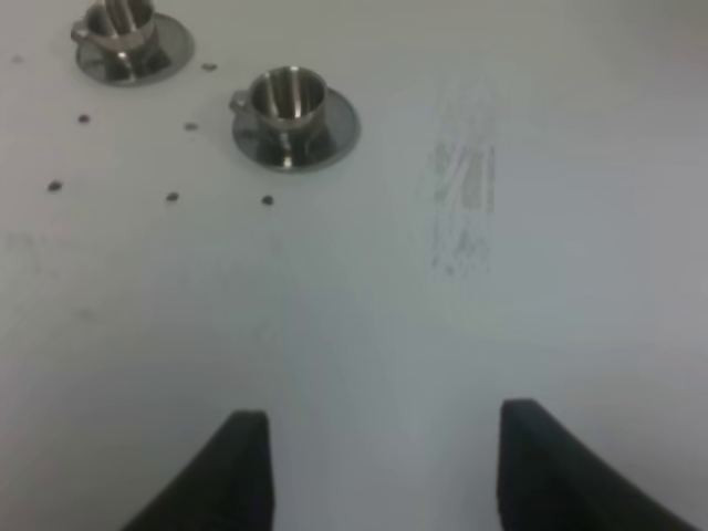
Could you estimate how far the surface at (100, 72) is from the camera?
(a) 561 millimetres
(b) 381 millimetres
a
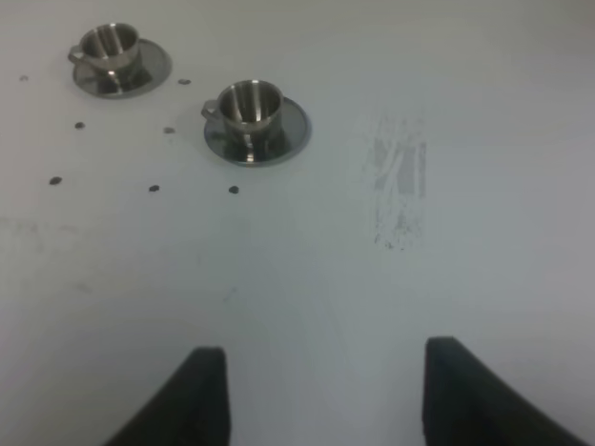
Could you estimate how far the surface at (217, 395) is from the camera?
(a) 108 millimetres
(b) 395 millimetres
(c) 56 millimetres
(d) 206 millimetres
a
